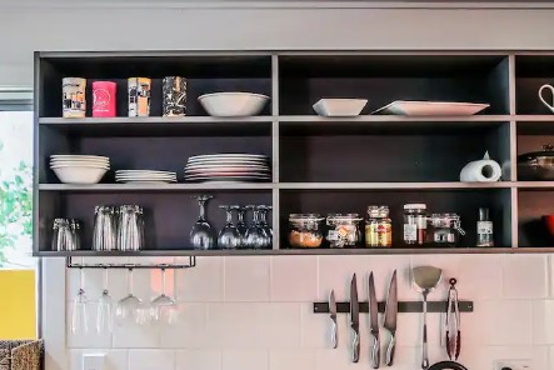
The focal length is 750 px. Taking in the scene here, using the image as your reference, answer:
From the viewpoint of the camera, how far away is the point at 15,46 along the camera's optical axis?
254 centimetres

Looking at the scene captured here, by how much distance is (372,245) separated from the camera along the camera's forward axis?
2263mm

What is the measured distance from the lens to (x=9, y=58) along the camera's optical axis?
8.32 ft

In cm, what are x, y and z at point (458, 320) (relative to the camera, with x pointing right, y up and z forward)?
(60, -45, 244)

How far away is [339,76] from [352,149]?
0.25 metres

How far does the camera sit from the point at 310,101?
2.52 meters

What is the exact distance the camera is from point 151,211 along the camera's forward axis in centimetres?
250

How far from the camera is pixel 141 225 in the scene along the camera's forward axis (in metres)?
2.35

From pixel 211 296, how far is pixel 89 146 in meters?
0.64

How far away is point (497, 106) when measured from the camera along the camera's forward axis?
7.59 ft

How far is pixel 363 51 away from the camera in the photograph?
221 cm

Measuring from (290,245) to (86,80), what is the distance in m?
0.83

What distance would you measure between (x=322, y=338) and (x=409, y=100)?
0.83 m

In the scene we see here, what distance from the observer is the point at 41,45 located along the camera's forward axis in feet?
8.32

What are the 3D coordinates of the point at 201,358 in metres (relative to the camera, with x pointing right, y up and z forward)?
(-0.25, -0.57, 2.46)

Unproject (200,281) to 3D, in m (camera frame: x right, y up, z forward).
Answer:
(-0.25, -0.32, 2.48)

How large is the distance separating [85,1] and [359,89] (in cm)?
95

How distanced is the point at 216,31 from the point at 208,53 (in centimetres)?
32
